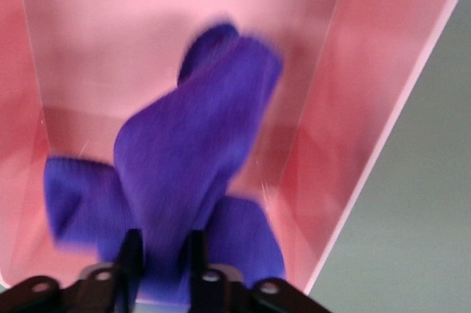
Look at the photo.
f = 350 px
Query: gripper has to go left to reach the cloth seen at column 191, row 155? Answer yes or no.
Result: no
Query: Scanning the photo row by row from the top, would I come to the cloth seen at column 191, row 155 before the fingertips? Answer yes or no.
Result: yes
